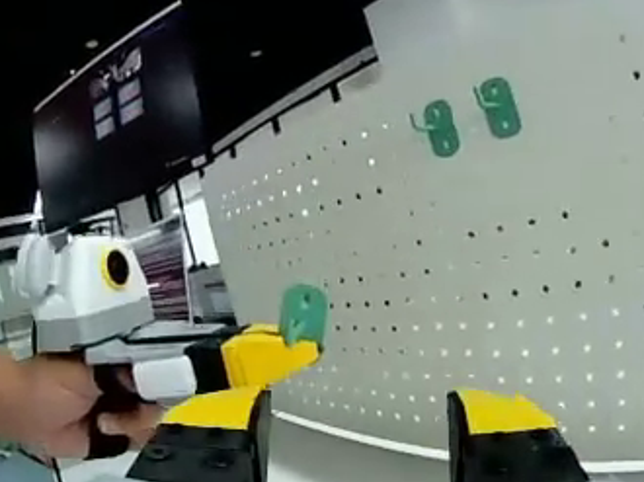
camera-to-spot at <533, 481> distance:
6.4 cm
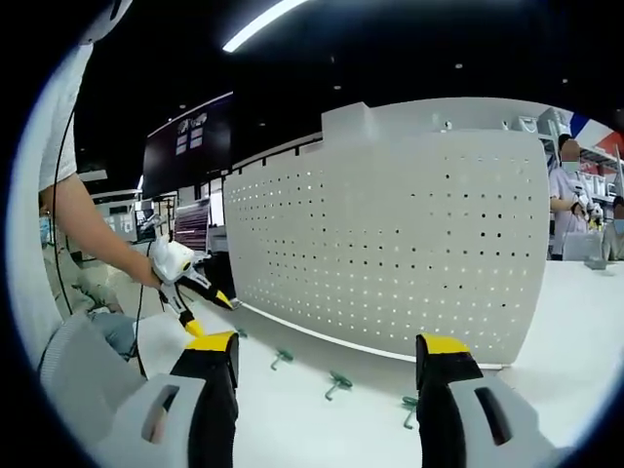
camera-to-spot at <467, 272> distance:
23.9 cm
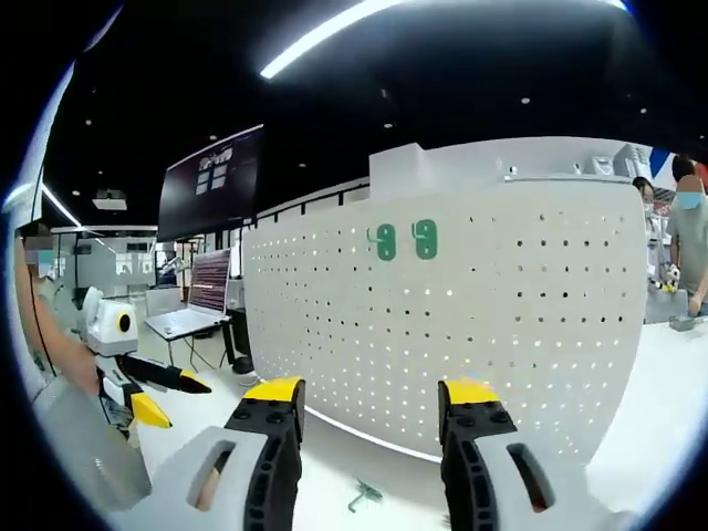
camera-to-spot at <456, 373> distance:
24.1 cm
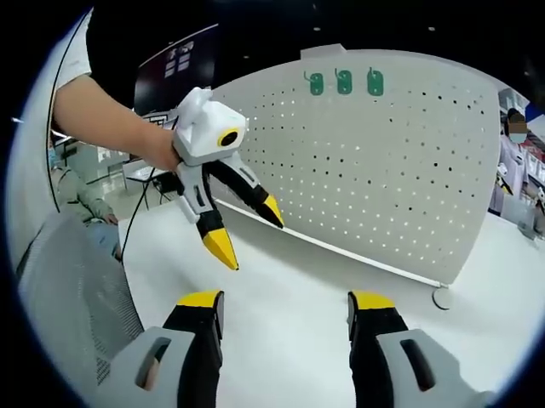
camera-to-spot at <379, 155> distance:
24.1 cm
